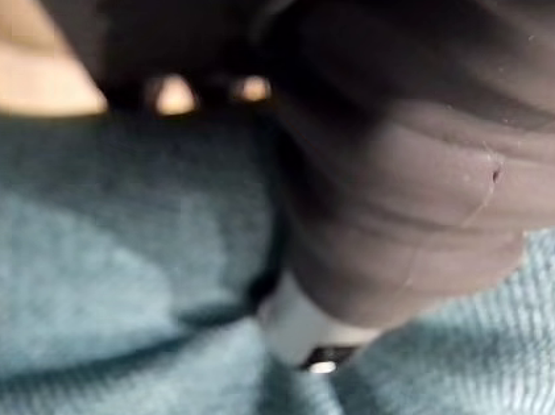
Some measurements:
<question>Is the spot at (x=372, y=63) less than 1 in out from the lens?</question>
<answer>No</answer>
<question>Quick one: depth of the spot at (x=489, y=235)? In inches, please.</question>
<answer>Approximately 2.9 in</answer>
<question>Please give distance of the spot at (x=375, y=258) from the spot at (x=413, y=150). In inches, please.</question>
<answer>Approximately 0.7 in</answer>
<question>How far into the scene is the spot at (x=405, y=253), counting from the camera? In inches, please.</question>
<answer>Approximately 2.8 in</answer>
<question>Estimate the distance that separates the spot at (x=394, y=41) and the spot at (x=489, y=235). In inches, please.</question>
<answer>Approximately 1.4 in</answer>
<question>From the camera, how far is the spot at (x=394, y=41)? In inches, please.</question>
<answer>Approximately 2.6 in</answer>
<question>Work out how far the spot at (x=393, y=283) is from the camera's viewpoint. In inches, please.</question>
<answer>Approximately 2.8 in</answer>
